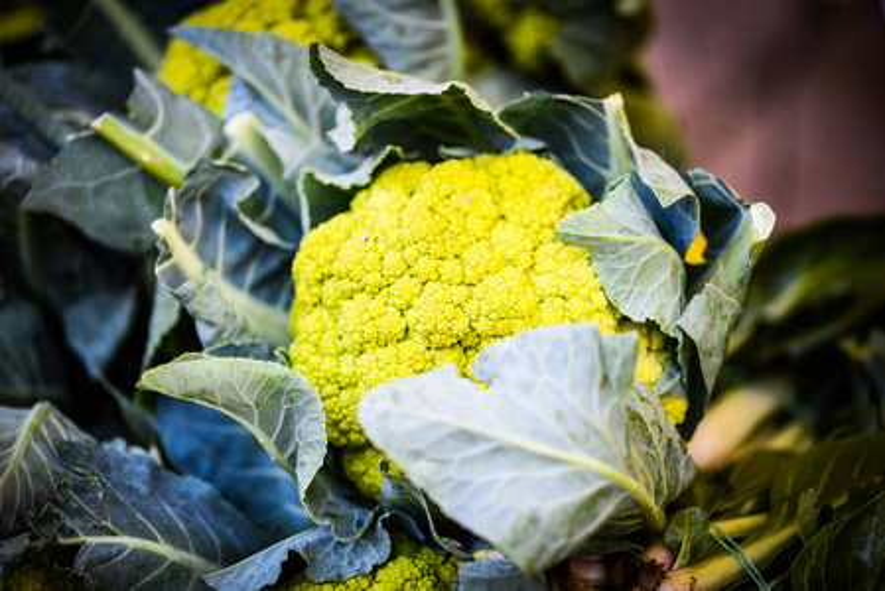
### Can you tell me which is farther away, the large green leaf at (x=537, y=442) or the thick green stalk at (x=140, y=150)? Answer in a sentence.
I'd go with the thick green stalk.

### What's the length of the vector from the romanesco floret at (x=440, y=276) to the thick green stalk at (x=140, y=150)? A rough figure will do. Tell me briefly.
approx 16cm

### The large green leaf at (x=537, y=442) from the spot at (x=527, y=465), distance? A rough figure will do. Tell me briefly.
Straight line: 1cm.

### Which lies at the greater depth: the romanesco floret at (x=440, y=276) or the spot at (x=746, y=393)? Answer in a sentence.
I think the spot at (x=746, y=393).

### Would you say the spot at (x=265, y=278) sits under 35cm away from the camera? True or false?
false

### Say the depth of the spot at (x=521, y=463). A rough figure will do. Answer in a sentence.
It's roughly 34cm from the lens.

